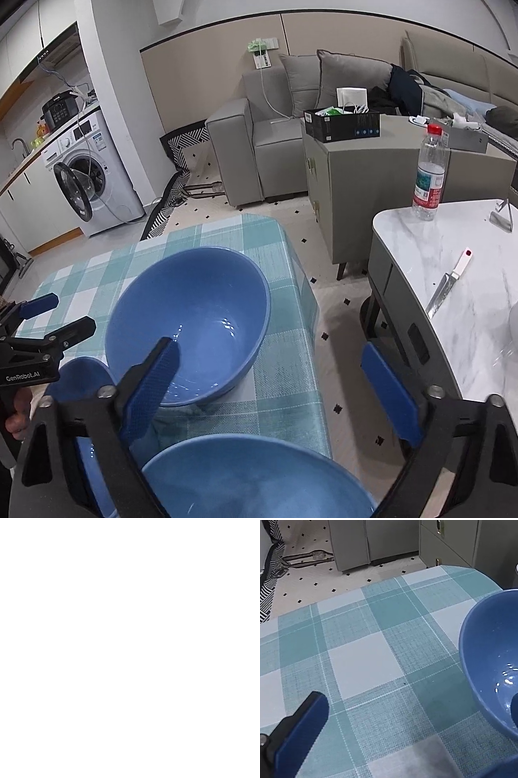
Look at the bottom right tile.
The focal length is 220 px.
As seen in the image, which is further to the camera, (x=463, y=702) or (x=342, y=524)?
(x=342, y=524)

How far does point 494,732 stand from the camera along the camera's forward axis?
19.4cm

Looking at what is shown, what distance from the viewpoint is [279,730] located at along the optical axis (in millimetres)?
80

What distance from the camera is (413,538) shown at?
1.083 m

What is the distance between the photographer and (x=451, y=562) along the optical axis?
0.716 metres

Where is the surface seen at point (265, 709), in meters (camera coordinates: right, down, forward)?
(-0.158, 0.078, 0.238)

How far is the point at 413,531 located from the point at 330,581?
1.742ft

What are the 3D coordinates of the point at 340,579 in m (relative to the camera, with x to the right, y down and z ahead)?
(-0.280, -0.380, 1.154)

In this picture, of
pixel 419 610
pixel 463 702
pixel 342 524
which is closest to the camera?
pixel 463 702

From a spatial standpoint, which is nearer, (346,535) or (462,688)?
(462,688)

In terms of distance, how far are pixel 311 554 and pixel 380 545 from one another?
59.2cm

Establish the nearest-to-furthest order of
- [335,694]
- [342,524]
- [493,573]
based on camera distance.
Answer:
[335,694] < [493,573] < [342,524]

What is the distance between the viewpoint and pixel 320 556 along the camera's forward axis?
133.5 centimetres

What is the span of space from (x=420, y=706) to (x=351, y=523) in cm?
100.6

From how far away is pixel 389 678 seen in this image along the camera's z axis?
0.820 ft

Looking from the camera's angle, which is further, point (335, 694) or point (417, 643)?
point (417, 643)

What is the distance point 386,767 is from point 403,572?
42.95 inches

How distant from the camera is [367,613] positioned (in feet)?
1.037

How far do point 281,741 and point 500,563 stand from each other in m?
0.728

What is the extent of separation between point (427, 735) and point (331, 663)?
144 mm

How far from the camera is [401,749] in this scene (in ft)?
0.655

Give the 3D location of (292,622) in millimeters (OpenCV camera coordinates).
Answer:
(-156, -38, 322)

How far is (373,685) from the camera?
0.246 metres
